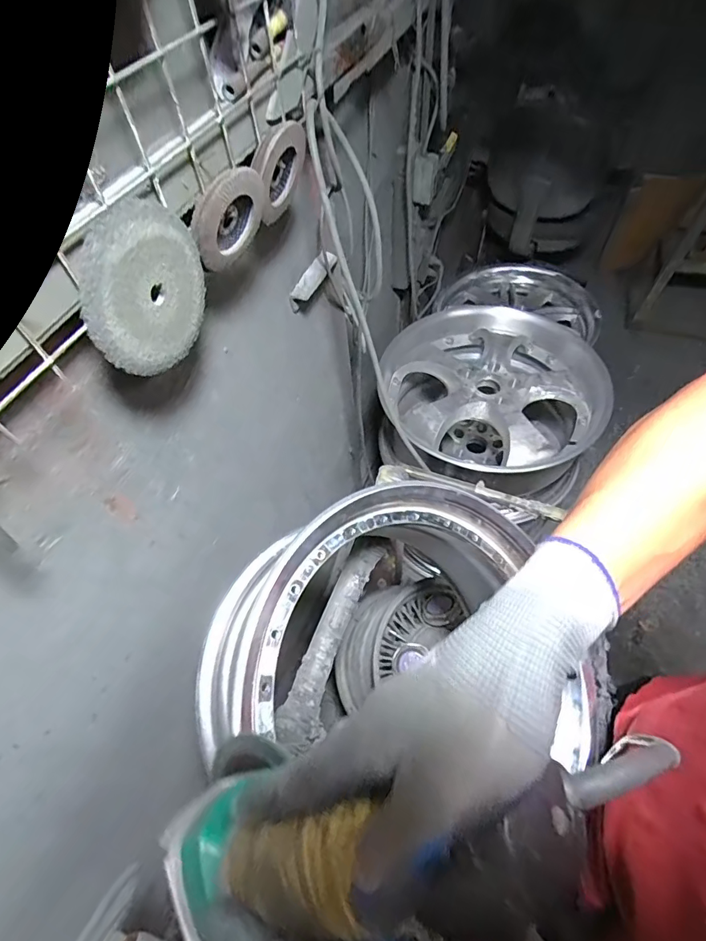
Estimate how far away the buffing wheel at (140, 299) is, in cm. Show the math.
Edge pixels: (141, 198), (141, 377)
Actual span ≈ 15.3 cm
Span in pixels = 377 - 198 = 179 px
Focal length ≈ 450 px
Depth = focal length * actual span / span in pixels = 450 * 15.3 / 179 = 38.5 cm
